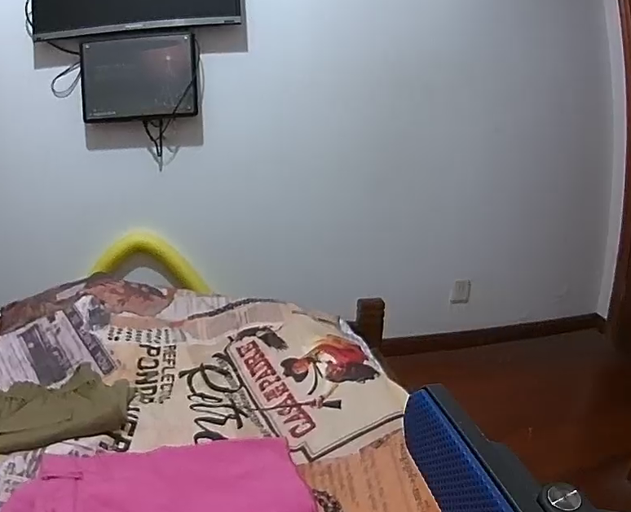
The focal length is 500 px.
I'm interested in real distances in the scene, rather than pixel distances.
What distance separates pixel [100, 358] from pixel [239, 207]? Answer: 3 feet
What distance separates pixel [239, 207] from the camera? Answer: 6 feet
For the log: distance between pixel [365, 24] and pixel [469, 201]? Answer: 3 feet
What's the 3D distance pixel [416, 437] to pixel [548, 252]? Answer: 8 feet
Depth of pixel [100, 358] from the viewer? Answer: 3 feet
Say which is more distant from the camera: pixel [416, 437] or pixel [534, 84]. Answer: pixel [534, 84]
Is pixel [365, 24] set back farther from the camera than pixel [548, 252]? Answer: no
